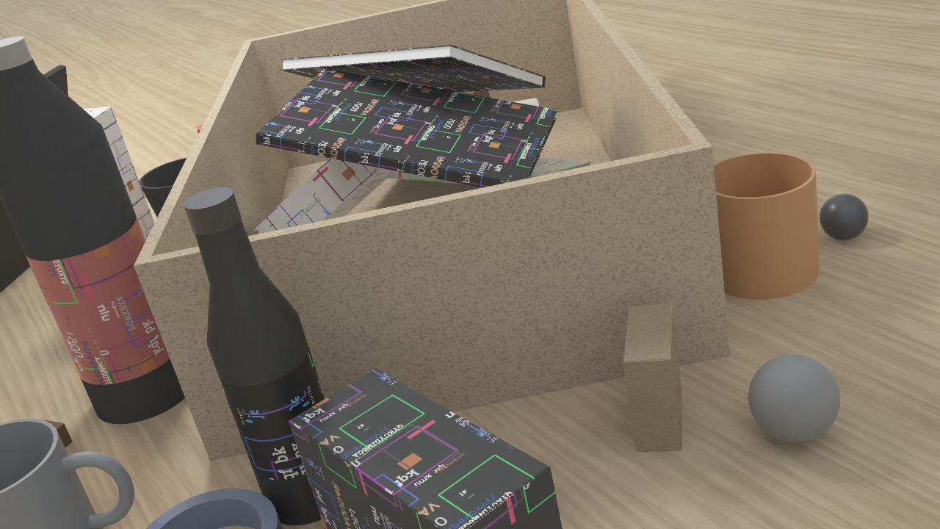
Compare the depth of point x=665, y=298 and the ball at x=844, y=217. Which is farther?
The ball at x=844, y=217
Please tell me the depth of the mug at x=52, y=480 as seen from the camera.
Around 65.5 centimeters
How much extra depth does the book at x=424, y=68 have over the bottle at x=256, y=354?
Around 33.9 centimeters
